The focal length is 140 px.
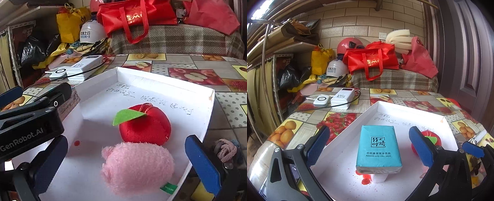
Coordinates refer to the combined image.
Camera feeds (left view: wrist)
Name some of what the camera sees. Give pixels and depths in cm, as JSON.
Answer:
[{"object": "yellow sponge", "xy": [203, 193], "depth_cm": 9.7}, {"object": "pink plush toy", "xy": [138, 168], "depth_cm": 11.6}, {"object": "fruit-patterned tablecloth", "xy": [241, 86], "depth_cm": 28.5}, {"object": "red plush apple", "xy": [145, 125], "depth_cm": 16.2}]

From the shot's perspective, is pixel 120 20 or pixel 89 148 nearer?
pixel 89 148

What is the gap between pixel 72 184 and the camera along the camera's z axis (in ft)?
0.467

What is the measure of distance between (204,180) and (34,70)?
127.2 cm

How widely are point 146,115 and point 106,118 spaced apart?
0.321 ft

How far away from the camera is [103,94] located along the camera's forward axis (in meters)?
0.322

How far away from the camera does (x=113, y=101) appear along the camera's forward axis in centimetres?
29.4

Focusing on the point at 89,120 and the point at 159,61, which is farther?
the point at 159,61

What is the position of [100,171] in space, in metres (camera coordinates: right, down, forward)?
(-0.029, 0.089, 0.158)

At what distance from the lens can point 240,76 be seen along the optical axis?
33.0cm

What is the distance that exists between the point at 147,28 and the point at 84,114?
509mm

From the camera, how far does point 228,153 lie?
0.392 feet

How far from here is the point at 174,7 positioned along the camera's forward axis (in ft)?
2.199

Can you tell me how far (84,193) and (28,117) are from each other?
11.0cm

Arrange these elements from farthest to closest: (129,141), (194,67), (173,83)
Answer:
(194,67) → (173,83) → (129,141)

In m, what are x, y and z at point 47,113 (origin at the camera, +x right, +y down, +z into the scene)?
(-0.051, 0.009, 0.084)

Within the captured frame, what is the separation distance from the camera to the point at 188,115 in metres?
0.231

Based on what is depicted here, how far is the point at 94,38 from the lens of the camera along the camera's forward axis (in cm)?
79.2
